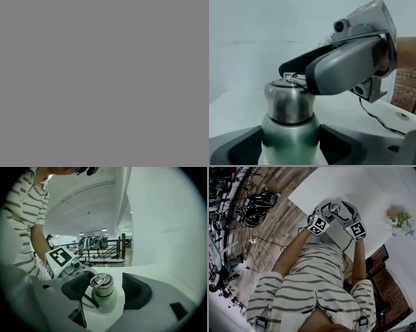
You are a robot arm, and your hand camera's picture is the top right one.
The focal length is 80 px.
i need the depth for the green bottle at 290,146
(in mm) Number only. 78
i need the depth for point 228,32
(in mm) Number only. 287
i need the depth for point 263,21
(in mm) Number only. 373
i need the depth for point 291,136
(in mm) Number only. 78
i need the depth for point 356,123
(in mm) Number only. 273
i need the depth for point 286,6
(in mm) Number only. 413
